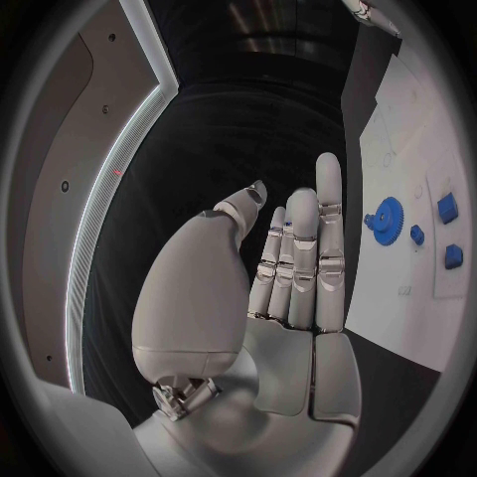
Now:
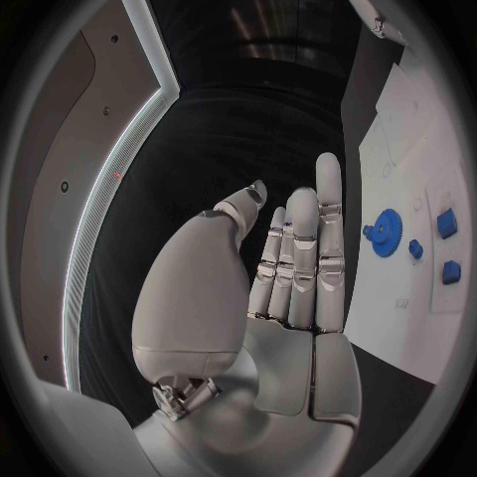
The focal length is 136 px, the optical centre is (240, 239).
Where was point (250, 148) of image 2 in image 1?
[250, 141]
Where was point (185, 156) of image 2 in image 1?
[185, 151]
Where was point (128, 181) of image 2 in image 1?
[128, 178]
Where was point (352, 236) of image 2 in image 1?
[353, 225]
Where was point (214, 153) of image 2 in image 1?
[213, 147]
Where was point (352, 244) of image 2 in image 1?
[353, 235]
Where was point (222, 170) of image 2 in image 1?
[222, 164]
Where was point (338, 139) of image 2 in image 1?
[338, 131]
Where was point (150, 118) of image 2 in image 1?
[149, 115]
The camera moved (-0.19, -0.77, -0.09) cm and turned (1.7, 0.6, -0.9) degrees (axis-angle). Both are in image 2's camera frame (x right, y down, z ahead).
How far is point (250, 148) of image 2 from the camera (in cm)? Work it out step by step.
Match in image 1: (250, 141)
Lens distortion: too large to triangulate
Depth ≈ 69.4 cm
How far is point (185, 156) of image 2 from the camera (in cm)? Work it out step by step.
Match in image 1: (185, 151)
Lens distortion: too large to triangulate
Depth ≈ 77.6 cm
